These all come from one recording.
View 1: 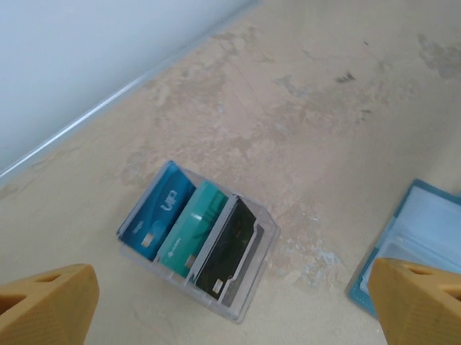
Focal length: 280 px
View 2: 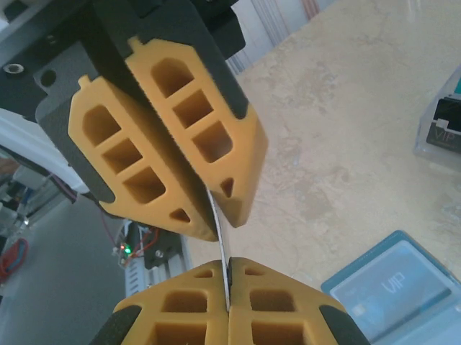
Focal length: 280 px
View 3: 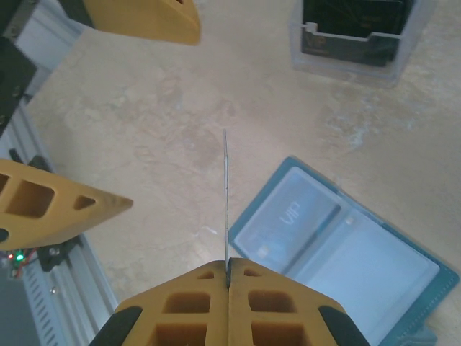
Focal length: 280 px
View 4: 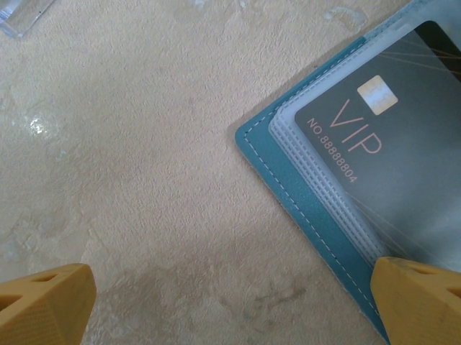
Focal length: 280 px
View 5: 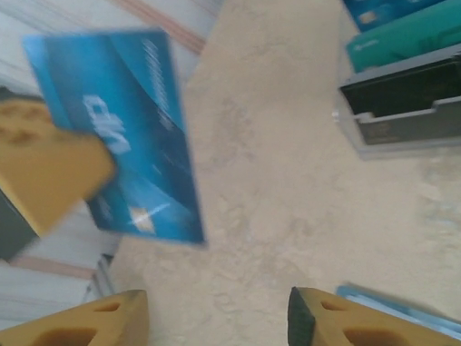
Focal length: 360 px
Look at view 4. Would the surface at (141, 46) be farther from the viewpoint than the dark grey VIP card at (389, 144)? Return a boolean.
true
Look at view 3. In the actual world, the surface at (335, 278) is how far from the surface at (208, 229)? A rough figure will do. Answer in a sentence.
Measured in 3D, the distance from the surface at (335, 278) to the surface at (208, 229) is 13 cm.
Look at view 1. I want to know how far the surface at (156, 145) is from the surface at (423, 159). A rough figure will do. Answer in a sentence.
The estimated distance from the surface at (423, 159) to the surface at (156, 145) is 34 cm.
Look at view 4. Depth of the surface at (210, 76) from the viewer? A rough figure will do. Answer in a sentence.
The surface at (210, 76) lies at roughly 11 cm from the camera.
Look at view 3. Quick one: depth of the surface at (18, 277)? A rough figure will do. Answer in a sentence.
The distance from the camera to the surface at (18, 277) is 40 cm.
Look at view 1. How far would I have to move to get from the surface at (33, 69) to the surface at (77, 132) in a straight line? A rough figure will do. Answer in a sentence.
In the real scene, the surface at (33, 69) and the surface at (77, 132) are separated by 12 cm, point to point.
